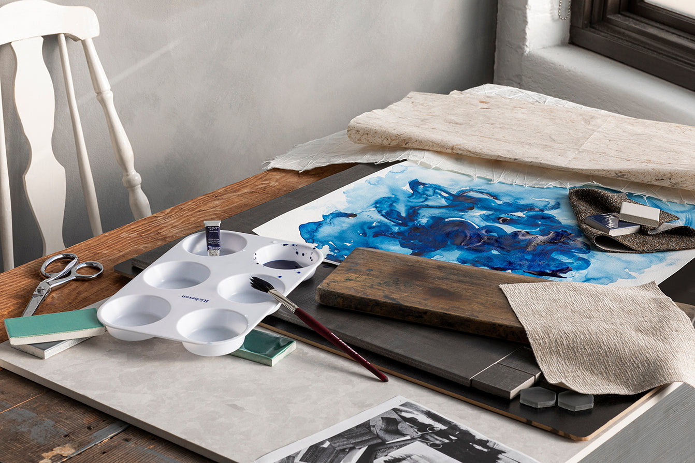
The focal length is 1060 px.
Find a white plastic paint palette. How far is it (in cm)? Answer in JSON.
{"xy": [207, 290], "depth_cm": 110.8}
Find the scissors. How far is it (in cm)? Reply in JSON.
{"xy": [60, 278], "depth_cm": 122.2}
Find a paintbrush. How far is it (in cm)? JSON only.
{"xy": [313, 325], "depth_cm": 105.0}
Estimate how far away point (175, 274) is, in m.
1.169
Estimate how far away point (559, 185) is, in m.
1.463
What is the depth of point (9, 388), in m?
1.035
